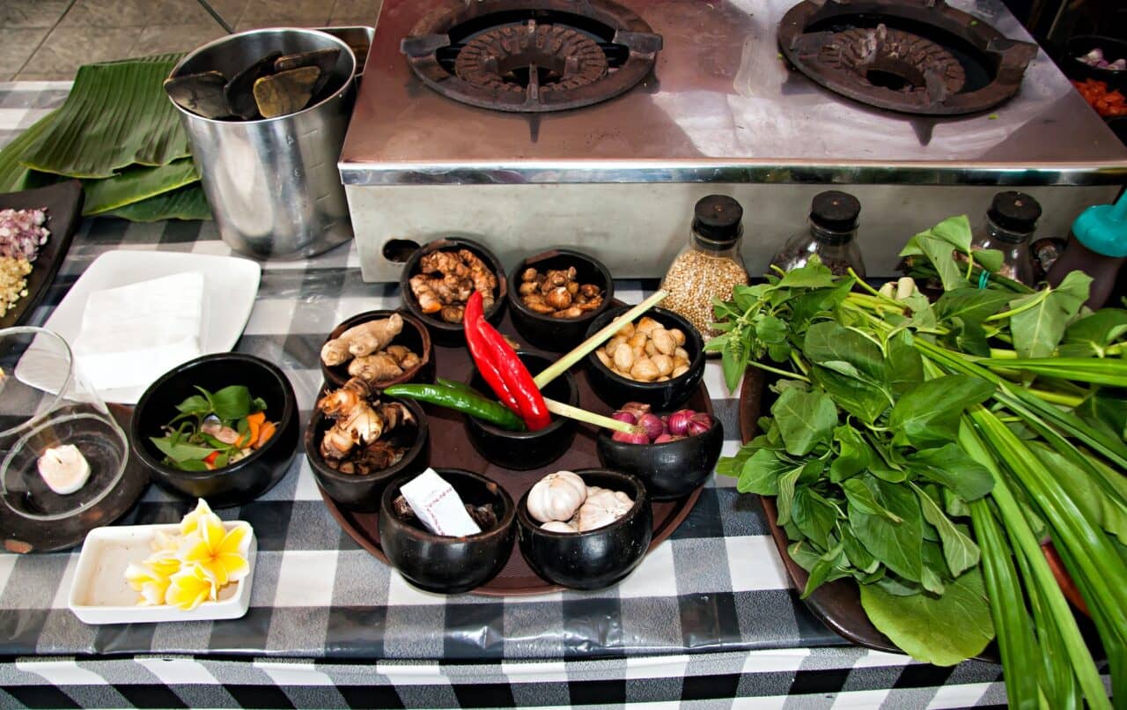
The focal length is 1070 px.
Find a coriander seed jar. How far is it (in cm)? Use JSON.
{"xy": [707, 262], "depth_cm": 107.5}
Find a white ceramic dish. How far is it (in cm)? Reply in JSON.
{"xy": [156, 264], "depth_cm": 120.5}
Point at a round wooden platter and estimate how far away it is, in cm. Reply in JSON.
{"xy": [511, 479], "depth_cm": 100.6}
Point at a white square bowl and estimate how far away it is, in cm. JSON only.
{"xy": [121, 597], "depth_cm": 93.0}
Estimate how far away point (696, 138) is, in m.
1.110
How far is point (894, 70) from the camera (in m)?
1.258
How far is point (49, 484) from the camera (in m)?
0.999
